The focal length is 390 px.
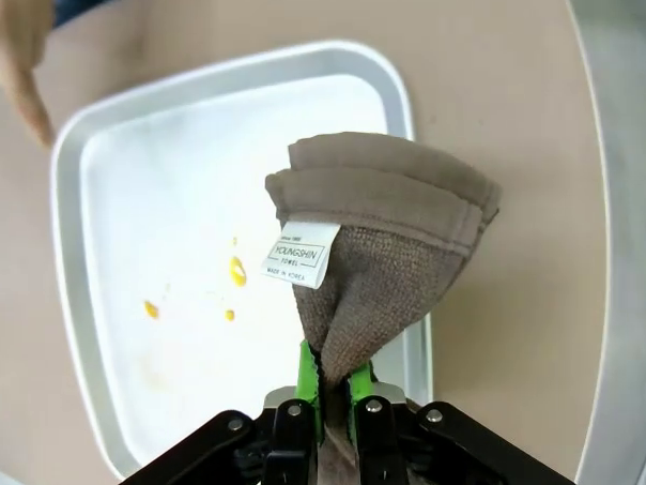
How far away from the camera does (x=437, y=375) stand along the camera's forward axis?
259 mm

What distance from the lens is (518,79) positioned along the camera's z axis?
23.5cm

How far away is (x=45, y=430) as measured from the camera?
0.351 meters

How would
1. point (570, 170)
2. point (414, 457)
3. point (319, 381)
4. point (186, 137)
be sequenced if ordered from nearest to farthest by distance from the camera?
1. point (414, 457)
2. point (319, 381)
3. point (570, 170)
4. point (186, 137)

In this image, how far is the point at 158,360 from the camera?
0.988ft

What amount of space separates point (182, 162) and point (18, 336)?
0.990ft

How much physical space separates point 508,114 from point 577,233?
0.096 metres

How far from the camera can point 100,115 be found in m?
0.278

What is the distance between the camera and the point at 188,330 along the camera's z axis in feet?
0.963

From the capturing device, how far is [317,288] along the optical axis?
0.121 m

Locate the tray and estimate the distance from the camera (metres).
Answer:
(73,218), 0.294 metres

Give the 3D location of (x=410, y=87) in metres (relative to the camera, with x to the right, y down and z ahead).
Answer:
(0.060, -0.107, 0.251)

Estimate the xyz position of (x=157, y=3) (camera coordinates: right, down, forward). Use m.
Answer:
(-0.147, -0.215, 0.283)

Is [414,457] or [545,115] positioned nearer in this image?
[414,457]

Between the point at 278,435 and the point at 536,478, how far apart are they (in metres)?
0.064

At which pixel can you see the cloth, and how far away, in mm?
(389,223), 109 mm

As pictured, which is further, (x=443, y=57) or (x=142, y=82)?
(x=142, y=82)

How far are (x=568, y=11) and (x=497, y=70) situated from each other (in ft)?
0.297

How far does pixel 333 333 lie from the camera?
0.388 feet
